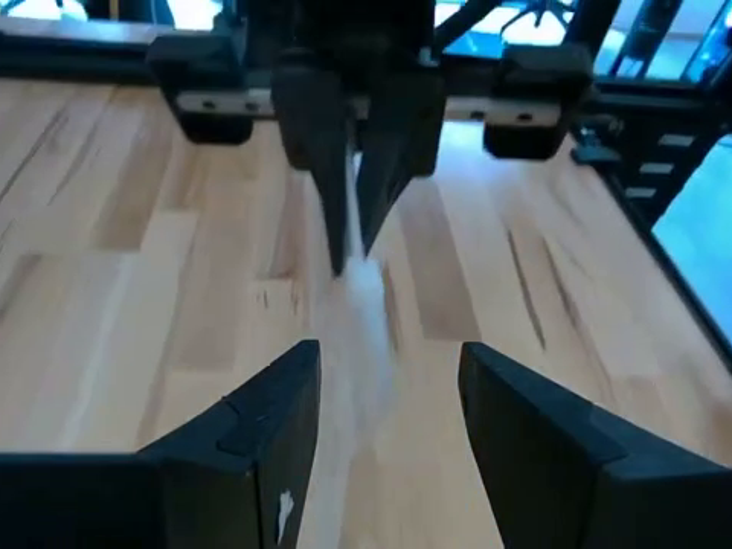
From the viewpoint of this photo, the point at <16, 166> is forty-four centimetres away.
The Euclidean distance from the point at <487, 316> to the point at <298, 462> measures thirty-two centimetres.
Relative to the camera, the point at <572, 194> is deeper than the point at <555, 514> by forty-five centimetres.
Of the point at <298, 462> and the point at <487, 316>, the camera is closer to the point at <298, 462>.
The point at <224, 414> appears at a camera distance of seven centimetres.
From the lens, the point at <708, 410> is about thirty-five centimetres away.
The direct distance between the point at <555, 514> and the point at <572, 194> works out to fifty centimetres.
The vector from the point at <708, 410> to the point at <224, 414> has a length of thirty-nine centimetres.
